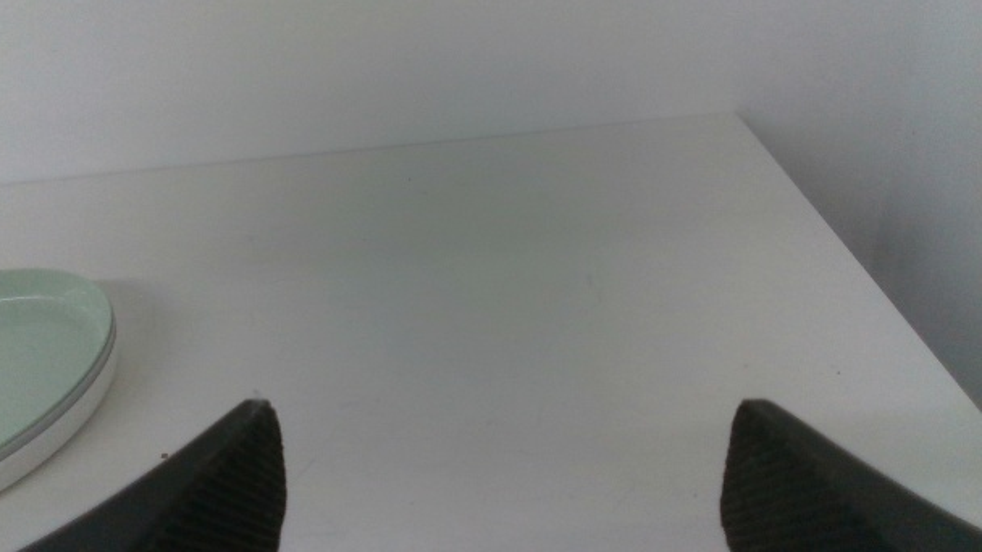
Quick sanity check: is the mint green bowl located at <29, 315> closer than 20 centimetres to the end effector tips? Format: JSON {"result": false}
